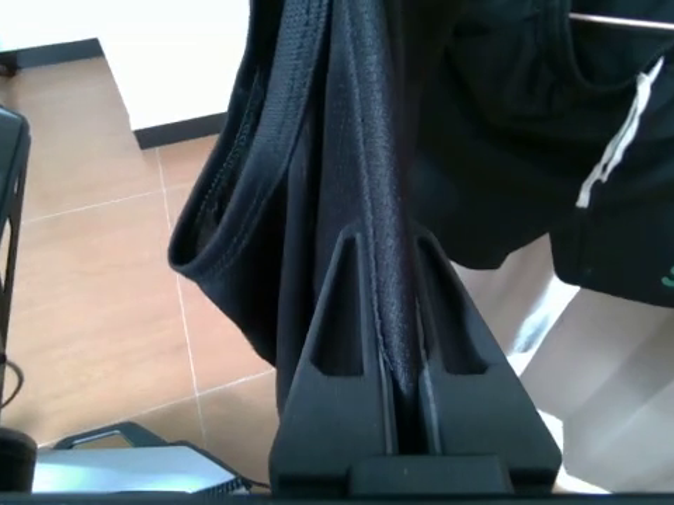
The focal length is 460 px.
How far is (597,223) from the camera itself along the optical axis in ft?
1.821

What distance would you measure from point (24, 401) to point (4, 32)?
181.4cm

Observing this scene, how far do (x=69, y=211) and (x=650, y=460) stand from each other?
179.0 cm

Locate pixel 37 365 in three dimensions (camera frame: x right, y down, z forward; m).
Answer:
(-0.795, 0.299, 1.204)

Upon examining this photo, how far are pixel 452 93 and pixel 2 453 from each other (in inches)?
20.43

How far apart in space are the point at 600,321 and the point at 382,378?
904mm

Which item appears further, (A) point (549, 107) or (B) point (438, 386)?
(A) point (549, 107)

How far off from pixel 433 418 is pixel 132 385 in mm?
1261

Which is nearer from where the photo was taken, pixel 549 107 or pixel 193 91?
pixel 549 107

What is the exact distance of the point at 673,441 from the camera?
78.1 cm

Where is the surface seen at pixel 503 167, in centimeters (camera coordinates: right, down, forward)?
(19.4, -10.0, 52.1)

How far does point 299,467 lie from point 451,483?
2.3 centimetres

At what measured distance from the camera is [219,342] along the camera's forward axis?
49.23 inches

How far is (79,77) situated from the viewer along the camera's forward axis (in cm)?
214.7

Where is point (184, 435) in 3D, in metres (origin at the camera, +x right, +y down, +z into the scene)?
(-0.367, 0.441, 1.089)

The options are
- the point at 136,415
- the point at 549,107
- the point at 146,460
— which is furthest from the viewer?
the point at 136,415

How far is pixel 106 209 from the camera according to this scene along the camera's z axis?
1.574 meters

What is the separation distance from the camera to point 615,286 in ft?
2.040

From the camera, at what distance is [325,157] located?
132 mm

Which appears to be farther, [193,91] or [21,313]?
[193,91]

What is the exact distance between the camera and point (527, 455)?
7.1 cm

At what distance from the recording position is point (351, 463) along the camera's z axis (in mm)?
70

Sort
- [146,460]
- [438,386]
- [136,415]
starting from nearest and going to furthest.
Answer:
1. [438,386]
2. [146,460]
3. [136,415]
